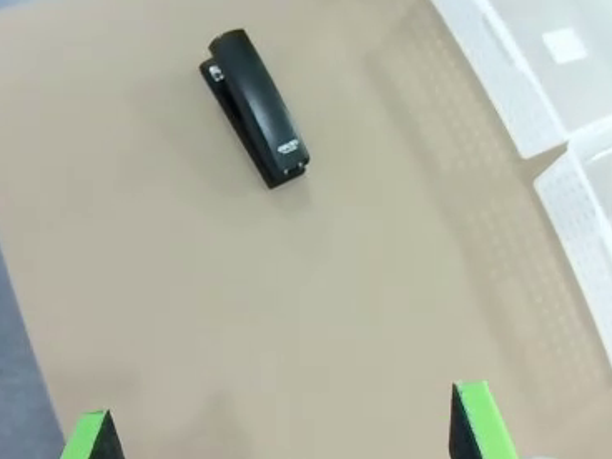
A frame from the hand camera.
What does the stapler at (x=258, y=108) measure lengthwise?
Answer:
About 4.7 in.
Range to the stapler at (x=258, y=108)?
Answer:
Estimated at 16.8 in.
